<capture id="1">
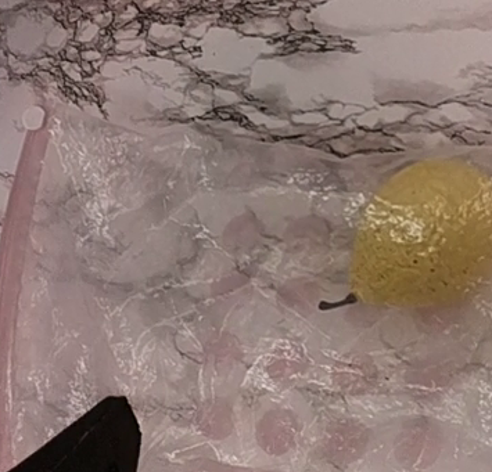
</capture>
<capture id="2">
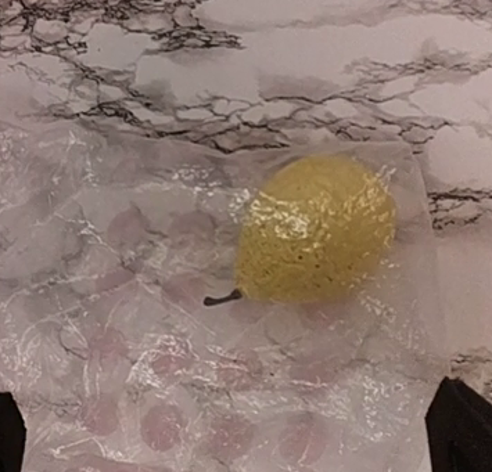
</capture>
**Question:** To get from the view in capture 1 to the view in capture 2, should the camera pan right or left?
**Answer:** right

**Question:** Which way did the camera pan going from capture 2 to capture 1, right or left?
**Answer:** left

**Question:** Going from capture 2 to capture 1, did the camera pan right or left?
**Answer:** left

